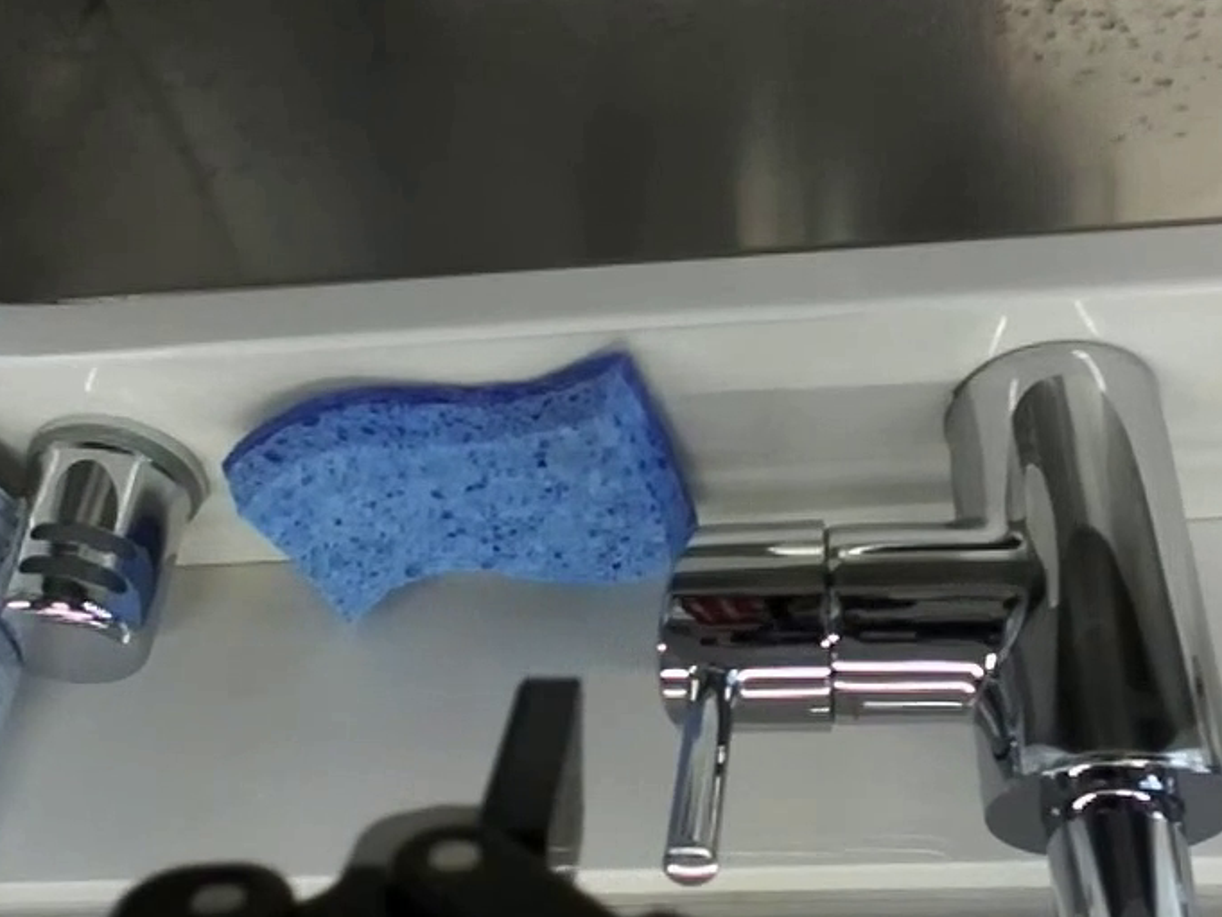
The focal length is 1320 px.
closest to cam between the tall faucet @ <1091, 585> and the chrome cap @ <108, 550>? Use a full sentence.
Weighing the tall faucet @ <1091, 585> against the chrome cap @ <108, 550> for camera distance, the nearer is the tall faucet.
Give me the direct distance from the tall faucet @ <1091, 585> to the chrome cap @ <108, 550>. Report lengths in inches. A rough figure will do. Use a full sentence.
A string stretched from the tall faucet @ <1091, 585> to the chrome cap @ <108, 550> would measure 9 in.
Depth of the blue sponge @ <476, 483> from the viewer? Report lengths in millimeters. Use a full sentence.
The z-distance from the camera to the blue sponge @ <476, 483> is 338 mm.
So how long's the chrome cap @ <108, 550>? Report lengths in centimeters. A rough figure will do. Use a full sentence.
A ruler laid along the chrome cap @ <108, 550> would read about 7 cm.
